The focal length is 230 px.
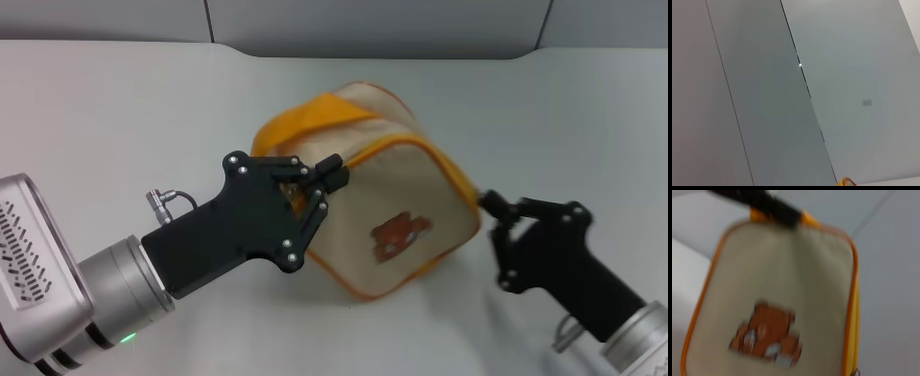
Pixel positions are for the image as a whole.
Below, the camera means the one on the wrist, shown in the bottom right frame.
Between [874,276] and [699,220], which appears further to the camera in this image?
[699,220]

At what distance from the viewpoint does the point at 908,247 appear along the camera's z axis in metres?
0.528

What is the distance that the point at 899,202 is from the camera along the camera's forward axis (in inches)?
22.89

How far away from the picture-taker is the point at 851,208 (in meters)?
0.655

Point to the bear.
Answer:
[767,335]

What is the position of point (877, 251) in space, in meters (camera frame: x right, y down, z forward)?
(0.187, -0.076, 0.563)

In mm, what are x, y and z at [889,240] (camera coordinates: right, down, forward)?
(214, -100, 557)

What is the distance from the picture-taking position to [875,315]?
51.2 cm

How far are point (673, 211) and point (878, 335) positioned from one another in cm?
69.2

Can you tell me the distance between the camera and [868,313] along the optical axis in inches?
20.53

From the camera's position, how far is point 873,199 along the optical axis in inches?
24.63

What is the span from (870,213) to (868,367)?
380 millimetres

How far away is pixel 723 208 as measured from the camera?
82.3 centimetres

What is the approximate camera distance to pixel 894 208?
1.910 feet

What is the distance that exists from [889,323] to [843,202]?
0.372m

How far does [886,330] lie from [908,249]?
0.612 ft

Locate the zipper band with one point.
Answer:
[854,306]

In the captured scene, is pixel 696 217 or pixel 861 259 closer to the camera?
pixel 861 259
